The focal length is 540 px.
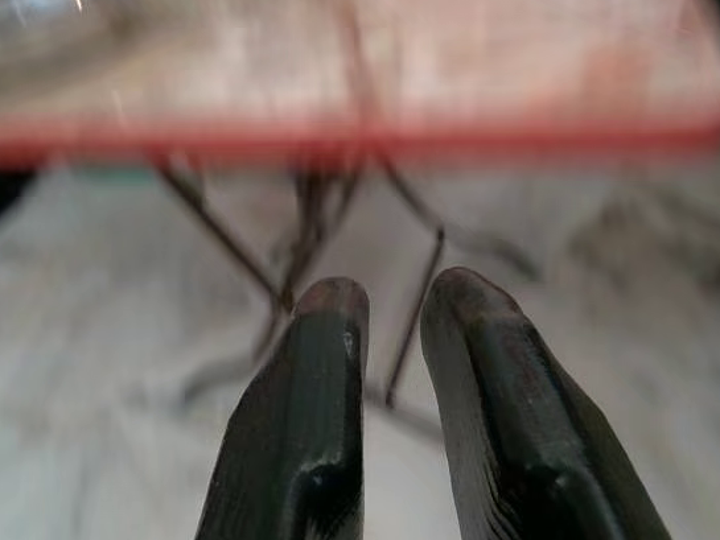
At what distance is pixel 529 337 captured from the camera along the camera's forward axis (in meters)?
0.07

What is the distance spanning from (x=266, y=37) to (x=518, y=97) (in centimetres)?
15.2

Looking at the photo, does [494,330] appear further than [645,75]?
No

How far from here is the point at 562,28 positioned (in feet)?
0.79

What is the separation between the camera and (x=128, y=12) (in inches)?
14.38

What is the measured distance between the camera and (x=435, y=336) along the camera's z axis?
89 mm

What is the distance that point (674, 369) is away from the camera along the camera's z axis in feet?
2.98

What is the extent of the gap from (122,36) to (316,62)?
0.16m

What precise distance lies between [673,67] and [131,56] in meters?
0.28

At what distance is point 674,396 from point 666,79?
83.2 centimetres

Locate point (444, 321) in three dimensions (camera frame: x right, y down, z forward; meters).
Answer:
(0.013, 0.008, 0.083)

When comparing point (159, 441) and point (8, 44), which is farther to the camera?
point (159, 441)

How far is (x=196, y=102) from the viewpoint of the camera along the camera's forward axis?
275mm

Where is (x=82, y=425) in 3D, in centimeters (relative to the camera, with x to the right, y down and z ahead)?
(-52.7, 29.6, 101.7)

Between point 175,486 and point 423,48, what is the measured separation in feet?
2.87

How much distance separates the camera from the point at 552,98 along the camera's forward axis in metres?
0.22

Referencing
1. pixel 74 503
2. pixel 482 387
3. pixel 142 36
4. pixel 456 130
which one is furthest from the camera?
pixel 74 503

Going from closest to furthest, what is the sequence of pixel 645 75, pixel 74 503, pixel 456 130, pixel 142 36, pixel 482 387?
pixel 482 387, pixel 645 75, pixel 456 130, pixel 142 36, pixel 74 503

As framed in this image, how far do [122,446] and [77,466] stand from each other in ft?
0.27

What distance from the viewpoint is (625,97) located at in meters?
0.21

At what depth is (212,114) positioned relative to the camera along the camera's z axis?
0.901 ft

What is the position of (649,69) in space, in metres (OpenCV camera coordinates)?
(0.110, -0.076, 0.201)

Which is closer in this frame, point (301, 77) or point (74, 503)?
point (301, 77)
